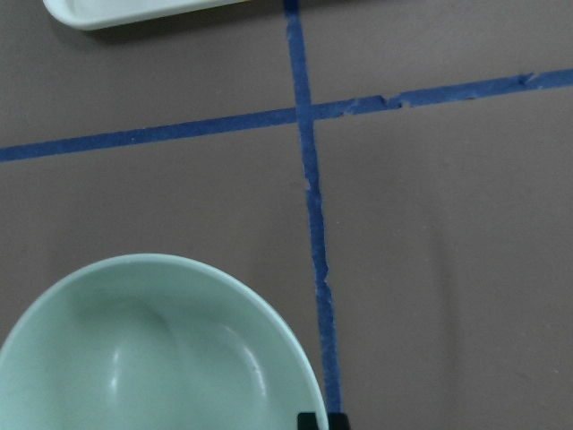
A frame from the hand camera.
[request] What's the z-distance of pixel column 152, row 300 from the camera? No need to be exact. Reply in plain English.
[reply] The range from the camera to pixel column 152, row 300 is 21 cm.
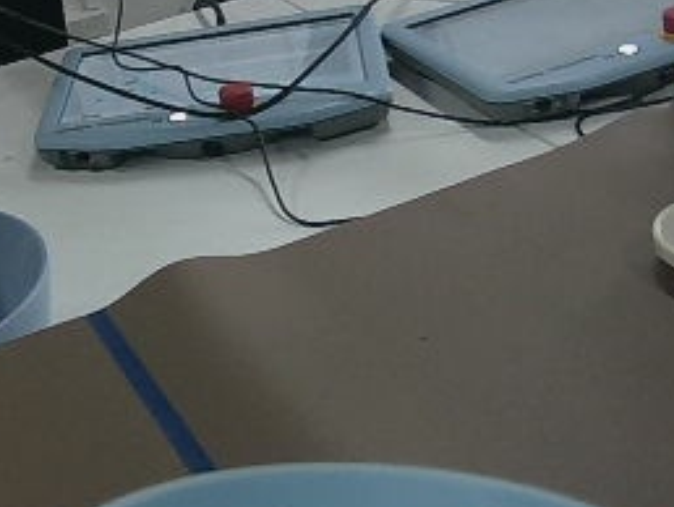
[request] What's the z-distance of pixel column 79, row 497 from the camera? No need to be exact. Reply in plain English.
[reply] The range from the camera to pixel column 79, row 497 is 47 cm.
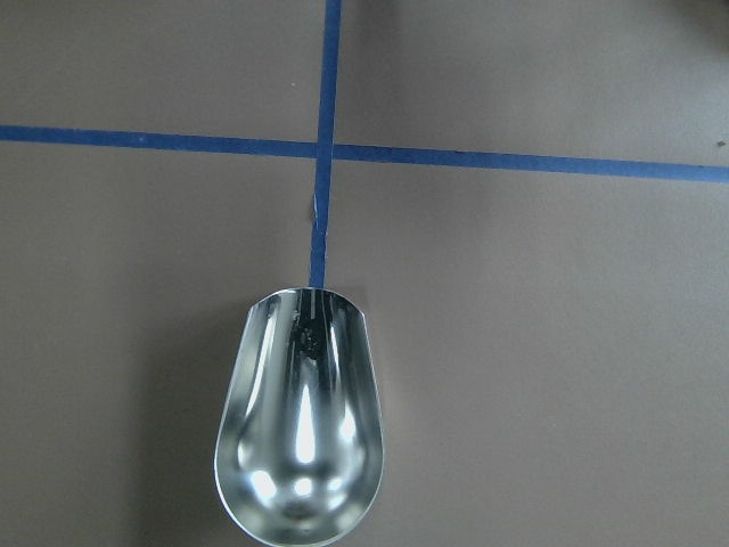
[request] What's the z-distance of pixel column 685, row 201 from the camera? No need to be exact. Reply in plain English.
[reply] The range from the camera to pixel column 685, row 201 is 34 cm.
